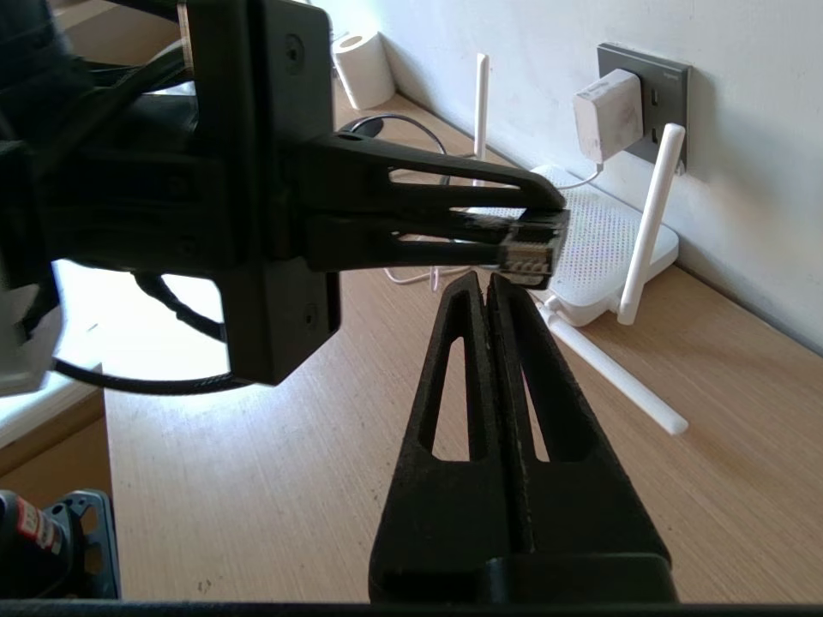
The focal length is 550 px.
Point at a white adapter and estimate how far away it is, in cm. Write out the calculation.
Pixel: (607, 103)
Edges: (605, 76), (613, 156)
Size in the image = √((613 − 605)² + (156 − 76)²) = 80 px
Actual size ≈ 6.0 cm
Depth = focal length × actual size ÷ size in the image = 550 × 6.0 ÷ 80 = 41.2 cm
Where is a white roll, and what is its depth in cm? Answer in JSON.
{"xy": [363, 63], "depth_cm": 86.9}
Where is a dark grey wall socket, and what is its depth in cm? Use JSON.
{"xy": [663, 81], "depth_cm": 39.5}
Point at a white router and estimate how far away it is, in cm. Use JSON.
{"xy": [615, 244], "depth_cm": 49.1}
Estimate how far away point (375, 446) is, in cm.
46.7
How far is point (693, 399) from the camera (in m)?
0.410
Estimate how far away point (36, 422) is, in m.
1.185
